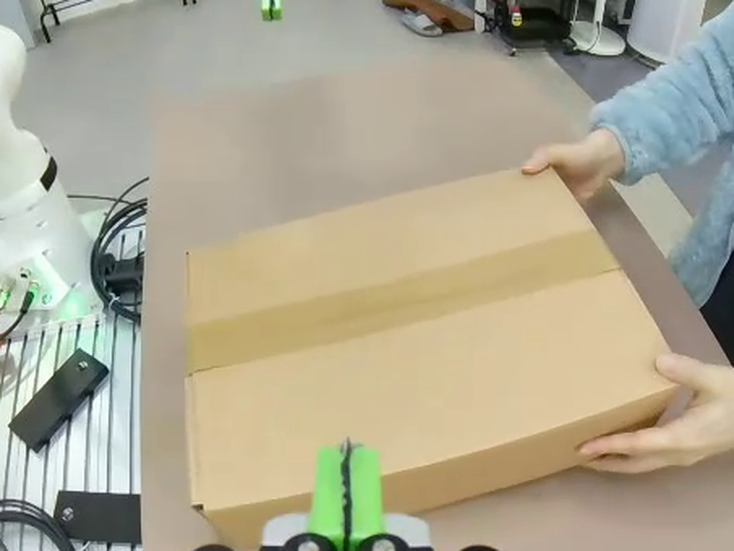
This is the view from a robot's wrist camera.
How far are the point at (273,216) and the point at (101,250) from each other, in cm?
roughly 31.2 cm

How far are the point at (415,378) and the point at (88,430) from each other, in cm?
roughly 47.4 cm

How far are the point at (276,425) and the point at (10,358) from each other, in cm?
roughly 57.0 cm

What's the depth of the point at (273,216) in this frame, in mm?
roughly 683 mm

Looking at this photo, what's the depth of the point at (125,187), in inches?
roughly 84.2 in

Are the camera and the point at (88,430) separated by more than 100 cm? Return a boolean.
false

